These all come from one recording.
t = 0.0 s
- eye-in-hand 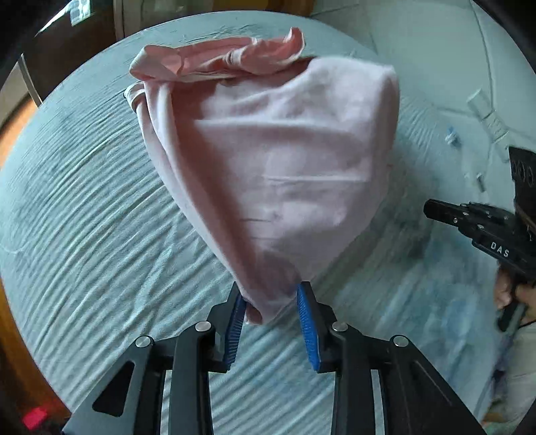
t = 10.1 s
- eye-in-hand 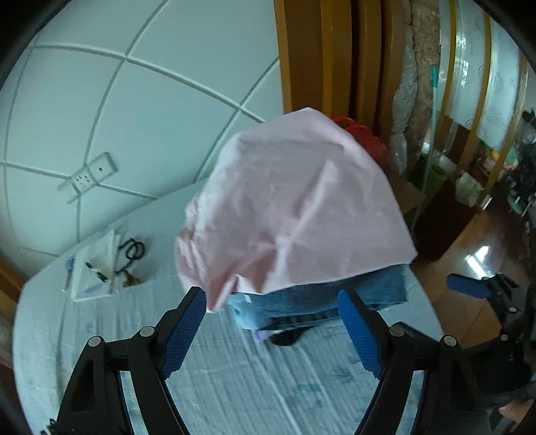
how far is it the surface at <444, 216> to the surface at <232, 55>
Roughly 122.8 centimetres
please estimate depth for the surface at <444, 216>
Roughly 85.4 centimetres
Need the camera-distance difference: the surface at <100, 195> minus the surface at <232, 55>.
Roughly 9.4 centimetres
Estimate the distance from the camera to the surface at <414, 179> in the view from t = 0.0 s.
Roughly 22.5 centimetres
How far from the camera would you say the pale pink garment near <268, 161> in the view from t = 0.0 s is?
Roughly 14.1 centimetres
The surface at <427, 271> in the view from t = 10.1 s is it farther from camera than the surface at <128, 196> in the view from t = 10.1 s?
Yes
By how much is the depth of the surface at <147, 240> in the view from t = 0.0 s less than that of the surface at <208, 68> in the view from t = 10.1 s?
27.8 centimetres
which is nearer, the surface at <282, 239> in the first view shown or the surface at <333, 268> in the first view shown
The surface at <282, 239> in the first view shown
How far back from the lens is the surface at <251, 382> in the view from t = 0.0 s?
Roughly 12.3 centimetres
